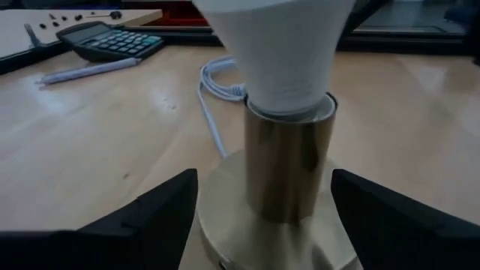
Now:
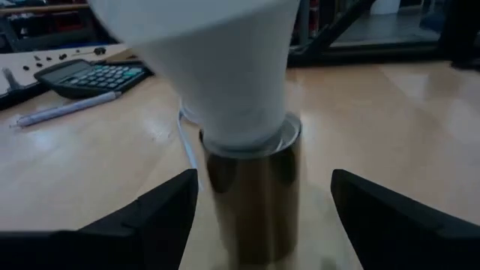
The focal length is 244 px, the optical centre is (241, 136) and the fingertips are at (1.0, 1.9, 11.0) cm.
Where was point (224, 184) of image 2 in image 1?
[262, 139]
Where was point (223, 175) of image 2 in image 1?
[263, 133]
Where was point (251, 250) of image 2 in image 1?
[271, 214]
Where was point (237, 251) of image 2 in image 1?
[259, 214]
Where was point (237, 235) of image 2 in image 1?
[263, 197]
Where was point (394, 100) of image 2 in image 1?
[409, 91]
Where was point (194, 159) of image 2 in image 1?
[217, 130]
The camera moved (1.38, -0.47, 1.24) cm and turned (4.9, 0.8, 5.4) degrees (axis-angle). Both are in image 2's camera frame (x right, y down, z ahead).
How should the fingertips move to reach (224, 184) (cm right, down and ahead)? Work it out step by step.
Same point in image 1: (262, 139)
Lens distortion: small
Without the rotation = (262, 139) rotated by (-4.9, -0.8, -5.4) degrees = (260, 158)
Parallax in x = 260 - 224 = 36 px
Pixels from centre = 260 - 241 = 19 px
Depth = (focal length * move right - pixels from centre * move ahead) / parallax = (244 * 1.38 - 19 * 1.24) / 36 = (336.72 - 23.56) / 36 = 313.16 / 36 = 8.7 cm
Right of the camera = (x - centre x) * depth / focal length = (224 - 241) * 8.7 / 244 = -0.6 cm
Down from the camera = (y - centre y) * depth / focal length = (184 - 136) * 8.7 / 244 = 1.7 cm
From the fingertips = (right, down, depth) - fingertips = (-0.6, 1.7, 8.7) - (1.0, 1.9, 11.0) = (-1.6, -0.2, -2.3) cm
Would the fingertips close on that exact spot? yes
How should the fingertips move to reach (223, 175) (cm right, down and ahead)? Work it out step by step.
Same point in image 1: (263, 133)
Lens distortion: small
Without the rotation = (263, 133) rotated by (-4.9, -0.8, -5.4) degrees = (260, 152)
Parallax in x = 260 - 223 = 37 px
Pixels from centre = 260 - 241 = 19 px
Depth = (focal length * move right - pixels from centre * move ahead) / parallax = (244 * 1.38 - 19 * 1.24) / 37 = (336.72 - 23.56) / 37 = 313.16 / 37 = 8.5 cm
Right of the camera = (x - centre x) * depth / focal length = (223 - 241) * 8.5 / 244 = -0.6 cm
Down from the camera = (y - centre y) * depth / focal length = (175 - 136) * 8.5 / 244 = 1.4 cm
From the fingertips = (right, down, depth) - fingertips = (-0.6, 1.4, 8.5) - (1.0, 1.9, 11.0) = (-1.6, -0.5, -2.5) cm
Would the fingertips close on that exact spot? maybe
